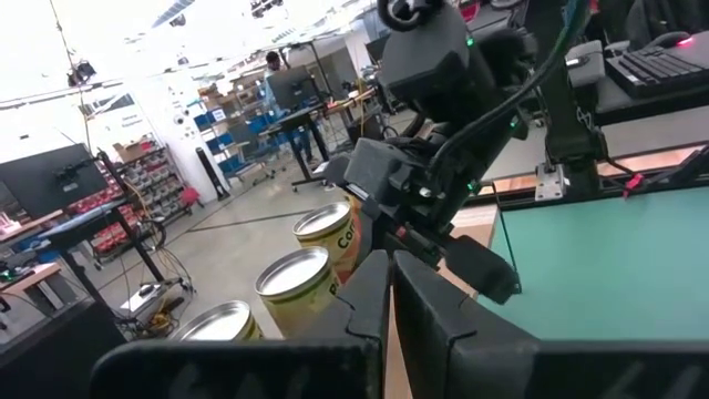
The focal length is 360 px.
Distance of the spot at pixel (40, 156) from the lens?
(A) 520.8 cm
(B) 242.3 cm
B
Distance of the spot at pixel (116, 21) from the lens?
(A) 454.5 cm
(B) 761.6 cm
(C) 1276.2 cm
A
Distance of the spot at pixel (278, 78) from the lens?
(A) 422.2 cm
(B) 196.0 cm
A
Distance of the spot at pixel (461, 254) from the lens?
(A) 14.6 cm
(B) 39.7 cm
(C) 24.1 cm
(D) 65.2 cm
C
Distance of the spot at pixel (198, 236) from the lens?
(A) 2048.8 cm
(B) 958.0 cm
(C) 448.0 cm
C
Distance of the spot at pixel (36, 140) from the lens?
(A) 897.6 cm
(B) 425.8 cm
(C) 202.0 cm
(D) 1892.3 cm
B
